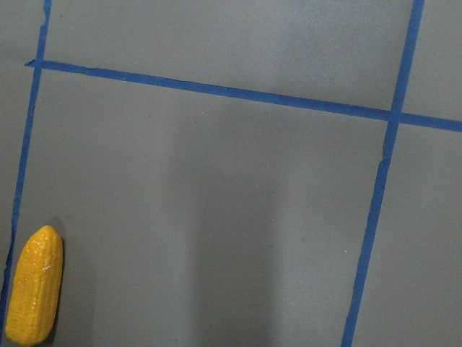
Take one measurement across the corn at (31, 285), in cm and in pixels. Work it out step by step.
Actual size ~ 5.1 cm
Opposite edges: (13, 282), (60, 290)
Size in the image = sqrt((60 - 13)**2 + (290 - 282)**2) = 48 px
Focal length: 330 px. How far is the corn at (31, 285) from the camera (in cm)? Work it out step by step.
Depth = focal length * actual size / size in the image = 330 * 5.1 / 48 = 35.1 cm
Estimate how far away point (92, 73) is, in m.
0.38
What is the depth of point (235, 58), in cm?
35.1
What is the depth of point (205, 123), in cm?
35.8
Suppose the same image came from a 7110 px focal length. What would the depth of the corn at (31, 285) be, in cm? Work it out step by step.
Depth = focal length * actual size / size in the image = 7110 * 5.1 / 48 = 755.4 cm
